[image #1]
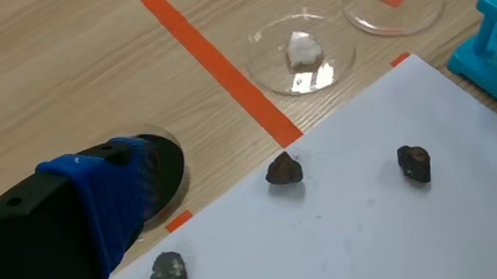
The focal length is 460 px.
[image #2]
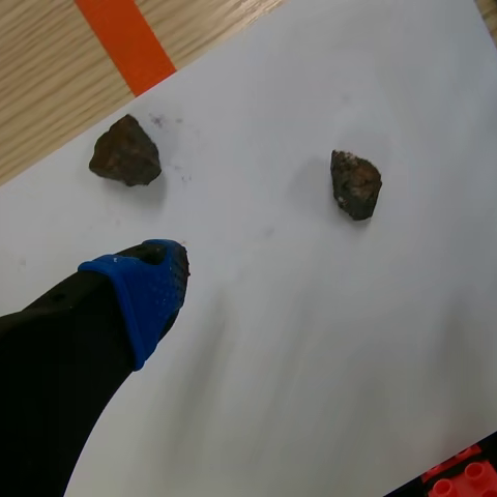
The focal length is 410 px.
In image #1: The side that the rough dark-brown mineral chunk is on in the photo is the right.
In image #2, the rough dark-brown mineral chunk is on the left.
